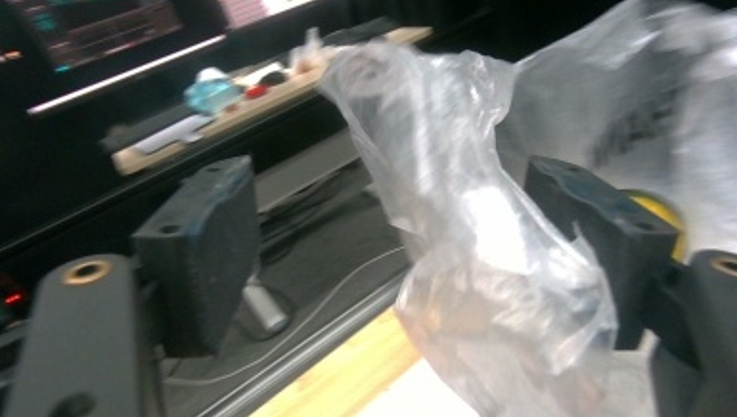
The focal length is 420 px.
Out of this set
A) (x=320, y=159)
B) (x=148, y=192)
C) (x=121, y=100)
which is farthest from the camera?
(x=320, y=159)

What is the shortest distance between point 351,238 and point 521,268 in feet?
5.577

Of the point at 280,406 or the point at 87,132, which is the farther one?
the point at 87,132

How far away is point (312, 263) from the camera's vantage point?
1.703 metres

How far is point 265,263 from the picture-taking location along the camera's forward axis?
177.6cm

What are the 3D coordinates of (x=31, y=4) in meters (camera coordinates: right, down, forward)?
(-0.888, -0.538, 1.094)

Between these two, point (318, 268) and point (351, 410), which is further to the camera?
point (318, 268)

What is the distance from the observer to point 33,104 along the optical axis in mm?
1163

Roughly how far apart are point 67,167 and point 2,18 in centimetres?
45.7

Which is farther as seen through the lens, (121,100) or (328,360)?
(121,100)

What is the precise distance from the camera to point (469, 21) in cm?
123.6

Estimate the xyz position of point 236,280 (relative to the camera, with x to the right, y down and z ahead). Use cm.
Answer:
(-3.1, 1.7, 9.6)

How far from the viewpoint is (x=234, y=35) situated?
1.386 meters

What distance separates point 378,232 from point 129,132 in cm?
97.8

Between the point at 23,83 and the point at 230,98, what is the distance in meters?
0.559

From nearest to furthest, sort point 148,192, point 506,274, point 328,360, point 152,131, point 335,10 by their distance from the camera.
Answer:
1. point 506,274
2. point 328,360
3. point 148,192
4. point 152,131
5. point 335,10

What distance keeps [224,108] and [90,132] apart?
1.686 feet

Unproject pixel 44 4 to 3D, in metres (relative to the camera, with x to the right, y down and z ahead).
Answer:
(-0.864, -0.545, 1.108)

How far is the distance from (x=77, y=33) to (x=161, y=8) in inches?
9.50

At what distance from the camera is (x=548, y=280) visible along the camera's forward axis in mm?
81

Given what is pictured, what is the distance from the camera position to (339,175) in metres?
2.243

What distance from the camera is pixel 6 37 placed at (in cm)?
108.8

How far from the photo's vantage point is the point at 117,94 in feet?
4.170
